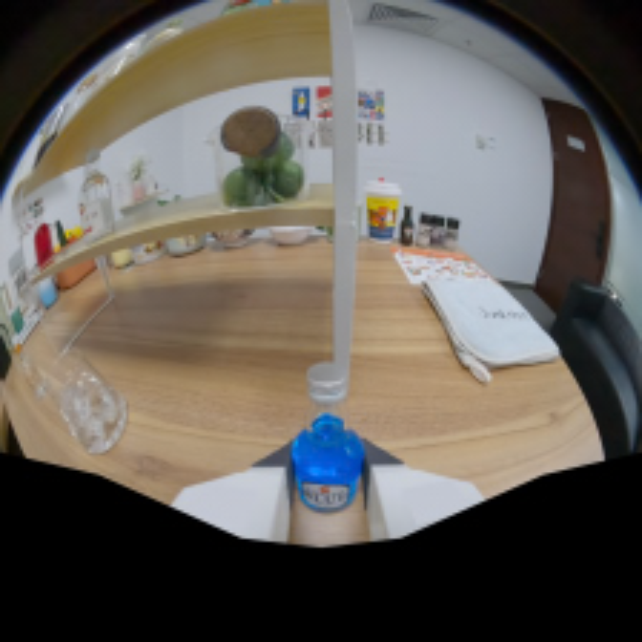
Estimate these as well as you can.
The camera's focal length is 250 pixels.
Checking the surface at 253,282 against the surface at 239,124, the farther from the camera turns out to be the surface at 253,282.
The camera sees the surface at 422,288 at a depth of 37.2cm.
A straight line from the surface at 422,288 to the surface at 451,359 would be 15.5cm long.
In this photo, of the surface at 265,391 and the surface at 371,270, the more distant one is the surface at 371,270.
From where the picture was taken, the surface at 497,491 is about 12.2cm away.
